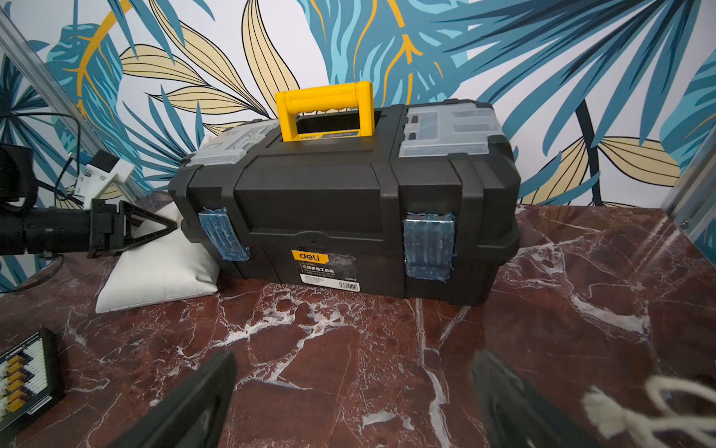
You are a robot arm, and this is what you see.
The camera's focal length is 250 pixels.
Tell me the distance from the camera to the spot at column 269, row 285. 39.5 cm.
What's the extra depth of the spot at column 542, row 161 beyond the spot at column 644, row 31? 11.3 cm.
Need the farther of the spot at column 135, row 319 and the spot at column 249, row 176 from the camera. The spot at column 135, row 319.
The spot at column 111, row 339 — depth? 37.0 cm.
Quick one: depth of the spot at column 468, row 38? 34.6 cm.
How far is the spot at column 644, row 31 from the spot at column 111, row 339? 80.0 cm.
